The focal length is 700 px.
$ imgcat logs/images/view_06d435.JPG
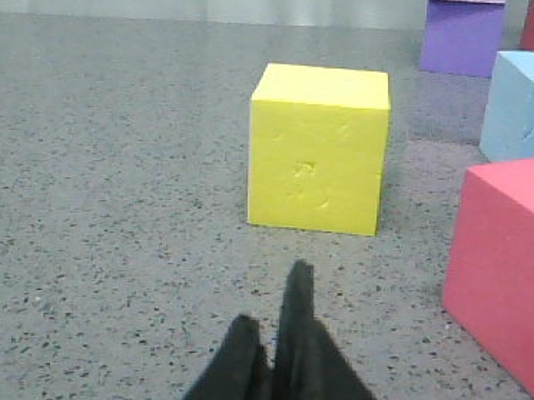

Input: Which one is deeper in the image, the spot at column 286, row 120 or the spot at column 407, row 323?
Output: the spot at column 286, row 120
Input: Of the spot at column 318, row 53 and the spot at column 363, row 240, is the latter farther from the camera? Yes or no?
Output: no
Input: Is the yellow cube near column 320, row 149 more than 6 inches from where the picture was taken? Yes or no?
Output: yes
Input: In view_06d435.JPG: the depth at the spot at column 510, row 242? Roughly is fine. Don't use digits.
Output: nine inches
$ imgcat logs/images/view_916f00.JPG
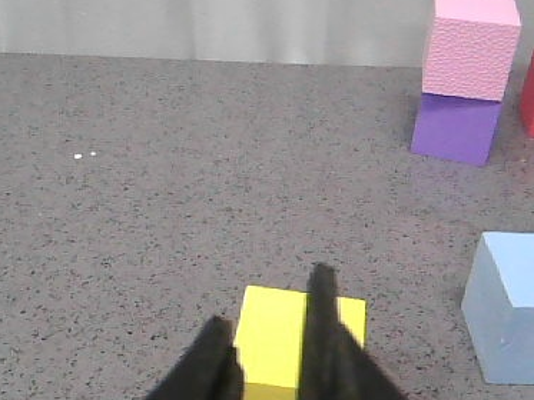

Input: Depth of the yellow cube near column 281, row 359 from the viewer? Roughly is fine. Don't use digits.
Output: twelve inches
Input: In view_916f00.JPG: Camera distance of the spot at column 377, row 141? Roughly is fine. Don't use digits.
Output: twenty-three inches
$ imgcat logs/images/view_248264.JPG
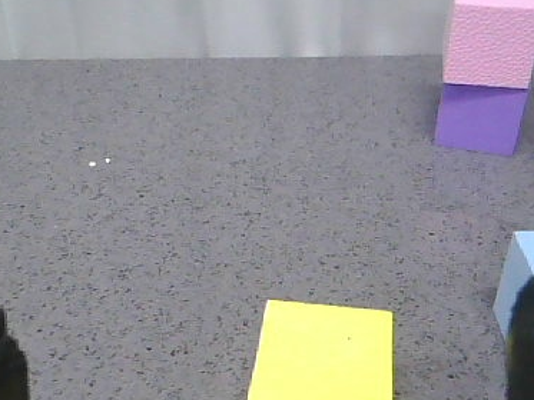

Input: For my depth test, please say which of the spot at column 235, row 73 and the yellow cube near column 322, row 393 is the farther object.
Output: the spot at column 235, row 73
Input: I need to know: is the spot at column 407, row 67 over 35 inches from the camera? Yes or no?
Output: no
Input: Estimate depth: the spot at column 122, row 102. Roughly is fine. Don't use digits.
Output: twenty-four inches
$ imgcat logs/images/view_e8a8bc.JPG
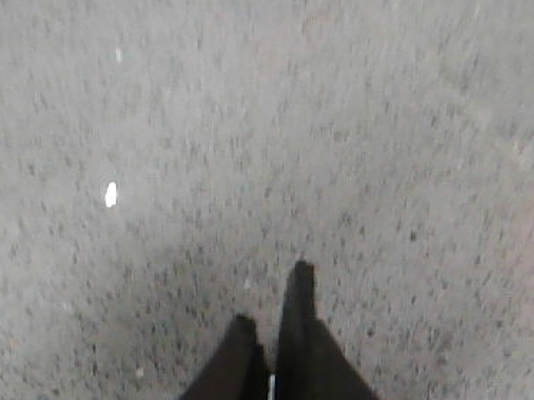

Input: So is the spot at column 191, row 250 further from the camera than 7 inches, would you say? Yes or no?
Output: yes
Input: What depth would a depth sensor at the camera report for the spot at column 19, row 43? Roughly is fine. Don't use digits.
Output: thirteen inches
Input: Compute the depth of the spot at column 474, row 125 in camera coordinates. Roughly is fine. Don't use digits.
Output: thirteen inches
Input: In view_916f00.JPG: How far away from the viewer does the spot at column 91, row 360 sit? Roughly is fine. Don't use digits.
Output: fifteen inches
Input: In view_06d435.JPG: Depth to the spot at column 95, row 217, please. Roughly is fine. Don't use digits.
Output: thirteen inches
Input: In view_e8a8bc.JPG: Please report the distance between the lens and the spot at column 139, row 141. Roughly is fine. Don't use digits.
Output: thirteen inches
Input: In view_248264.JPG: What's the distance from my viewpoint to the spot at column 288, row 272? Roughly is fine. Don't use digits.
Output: seventeen inches
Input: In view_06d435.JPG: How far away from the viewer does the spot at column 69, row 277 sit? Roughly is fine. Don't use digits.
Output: eleven inches
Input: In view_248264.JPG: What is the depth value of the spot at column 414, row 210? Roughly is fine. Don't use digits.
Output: nineteen inches
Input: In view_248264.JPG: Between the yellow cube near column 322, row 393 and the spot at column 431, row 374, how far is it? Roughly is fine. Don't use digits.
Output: four inches
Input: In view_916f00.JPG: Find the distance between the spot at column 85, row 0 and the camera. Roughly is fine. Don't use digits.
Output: twenty-six inches
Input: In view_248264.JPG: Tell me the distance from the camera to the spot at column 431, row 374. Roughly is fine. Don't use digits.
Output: fifteen inches
